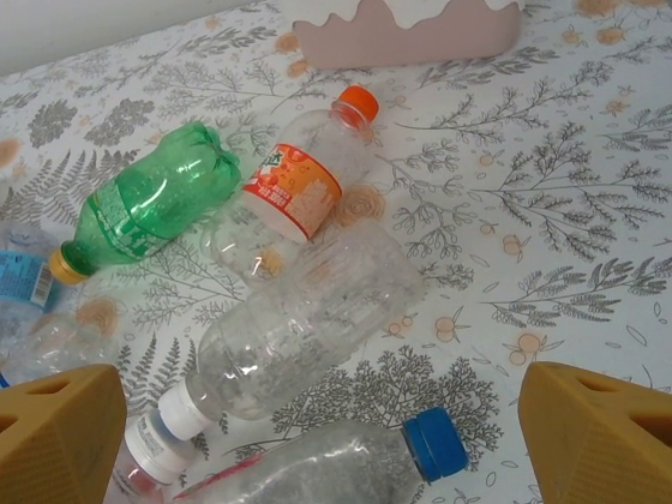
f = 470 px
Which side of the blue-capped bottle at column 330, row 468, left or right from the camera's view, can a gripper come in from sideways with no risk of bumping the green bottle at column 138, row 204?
Right.

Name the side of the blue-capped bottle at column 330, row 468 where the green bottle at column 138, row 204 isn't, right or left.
Right.

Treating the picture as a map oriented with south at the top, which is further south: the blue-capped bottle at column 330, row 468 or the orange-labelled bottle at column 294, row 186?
The orange-labelled bottle.

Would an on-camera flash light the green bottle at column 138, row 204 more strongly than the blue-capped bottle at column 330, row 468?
No.

